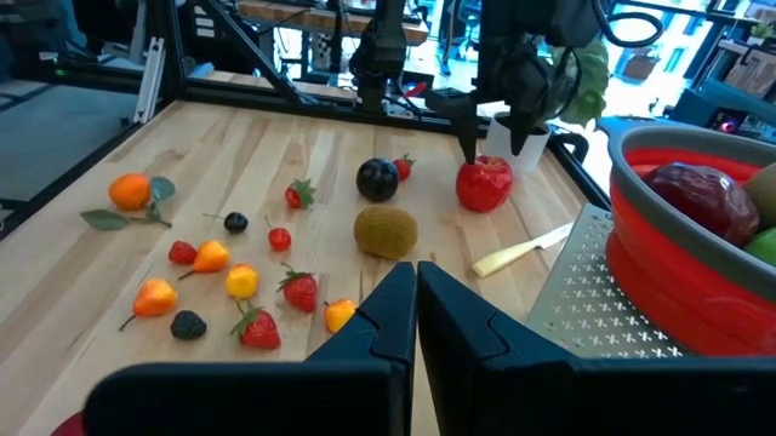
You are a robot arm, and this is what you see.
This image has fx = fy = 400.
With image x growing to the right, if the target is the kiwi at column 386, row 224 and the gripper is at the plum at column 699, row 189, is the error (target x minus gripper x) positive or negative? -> Negative
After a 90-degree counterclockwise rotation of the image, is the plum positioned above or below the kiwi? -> Above
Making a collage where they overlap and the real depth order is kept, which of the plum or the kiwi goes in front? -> The plum
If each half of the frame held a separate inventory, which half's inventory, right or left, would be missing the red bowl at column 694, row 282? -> Left
